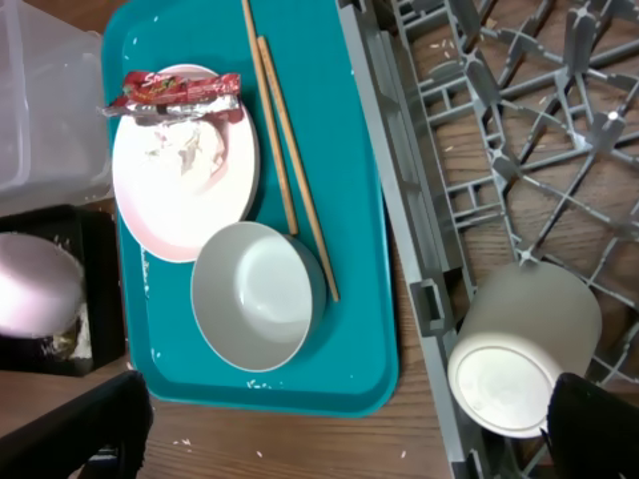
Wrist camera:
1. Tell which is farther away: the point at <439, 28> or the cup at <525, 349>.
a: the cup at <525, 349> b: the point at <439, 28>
b
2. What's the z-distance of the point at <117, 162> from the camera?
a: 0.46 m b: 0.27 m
a
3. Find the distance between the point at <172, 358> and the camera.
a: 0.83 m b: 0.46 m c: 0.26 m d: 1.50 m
b
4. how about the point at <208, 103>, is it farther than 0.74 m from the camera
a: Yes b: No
b
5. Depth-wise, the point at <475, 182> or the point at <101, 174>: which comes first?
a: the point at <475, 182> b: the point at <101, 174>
a
